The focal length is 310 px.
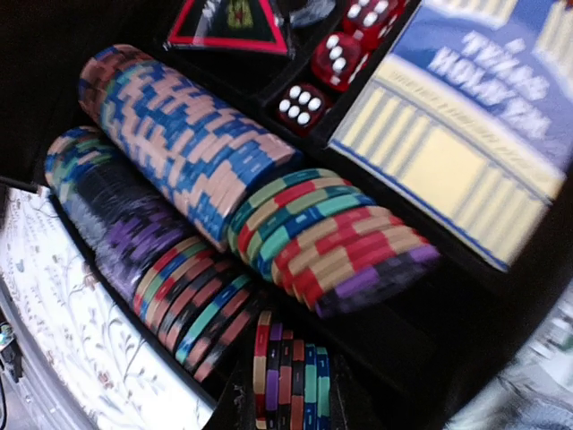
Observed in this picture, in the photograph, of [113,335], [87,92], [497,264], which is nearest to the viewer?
[497,264]

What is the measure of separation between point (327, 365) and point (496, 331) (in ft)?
0.17

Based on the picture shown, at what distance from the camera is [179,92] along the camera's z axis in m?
0.09

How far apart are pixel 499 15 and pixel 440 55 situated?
1.07 inches

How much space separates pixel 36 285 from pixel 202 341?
0.23 metres

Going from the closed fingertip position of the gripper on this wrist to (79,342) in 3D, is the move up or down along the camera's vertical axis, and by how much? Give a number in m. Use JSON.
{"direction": "down", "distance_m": 0.044}

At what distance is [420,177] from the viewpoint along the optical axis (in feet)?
0.26

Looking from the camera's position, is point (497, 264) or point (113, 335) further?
point (113, 335)

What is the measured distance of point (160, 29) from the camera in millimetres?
115

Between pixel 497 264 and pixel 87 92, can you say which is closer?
pixel 497 264

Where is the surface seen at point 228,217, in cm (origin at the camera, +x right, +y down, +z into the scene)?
(-1.5, 0.1, 7.9)

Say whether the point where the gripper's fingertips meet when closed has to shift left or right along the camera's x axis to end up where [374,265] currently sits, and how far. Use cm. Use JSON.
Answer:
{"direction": "right", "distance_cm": 1.9}

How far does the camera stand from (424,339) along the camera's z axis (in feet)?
0.29

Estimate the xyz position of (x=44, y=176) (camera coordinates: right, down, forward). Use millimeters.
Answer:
(-127, -19, 123)

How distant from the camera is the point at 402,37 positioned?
7.9 cm

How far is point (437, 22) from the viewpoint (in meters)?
0.07

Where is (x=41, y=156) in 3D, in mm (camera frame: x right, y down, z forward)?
(-128, -29, 121)

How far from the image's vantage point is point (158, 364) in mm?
146

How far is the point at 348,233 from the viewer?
0.07m

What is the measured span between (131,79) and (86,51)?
53mm

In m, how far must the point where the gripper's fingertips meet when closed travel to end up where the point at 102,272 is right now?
0.08

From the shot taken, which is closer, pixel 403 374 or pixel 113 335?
pixel 403 374

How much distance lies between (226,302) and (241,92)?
0.07 metres

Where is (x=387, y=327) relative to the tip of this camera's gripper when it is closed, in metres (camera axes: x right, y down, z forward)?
(0.032, -0.014, 0.000)

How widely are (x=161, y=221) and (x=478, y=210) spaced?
0.10m

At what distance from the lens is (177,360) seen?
0.09 meters

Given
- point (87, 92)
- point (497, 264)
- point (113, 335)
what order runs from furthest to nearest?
point (113, 335)
point (87, 92)
point (497, 264)
